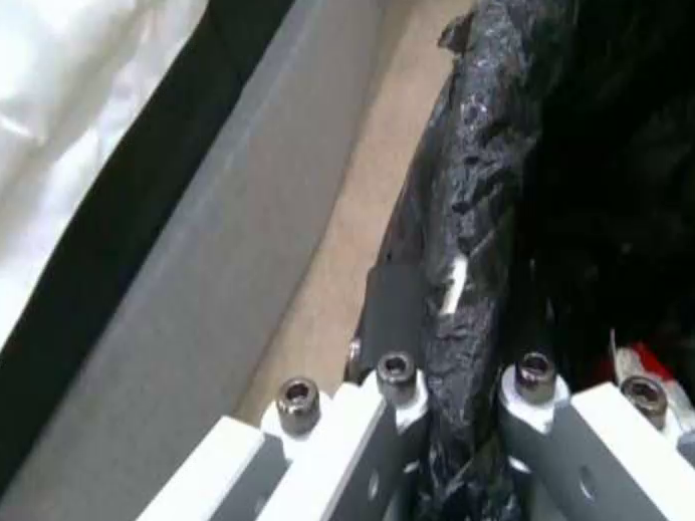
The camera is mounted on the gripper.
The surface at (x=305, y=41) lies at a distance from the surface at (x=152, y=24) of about 27.5 cm.
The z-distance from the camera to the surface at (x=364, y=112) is 83.2 cm.
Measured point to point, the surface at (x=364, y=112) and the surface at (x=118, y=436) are 53.1 cm apart.
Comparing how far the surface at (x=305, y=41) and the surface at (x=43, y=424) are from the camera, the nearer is the surface at (x=43, y=424).
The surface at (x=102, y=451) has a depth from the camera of 45.8 cm.
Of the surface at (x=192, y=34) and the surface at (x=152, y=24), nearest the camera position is the surface at (x=152, y=24).
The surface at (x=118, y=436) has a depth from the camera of 46.9 cm.
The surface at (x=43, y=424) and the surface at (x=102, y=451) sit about 6.0 cm from each other.
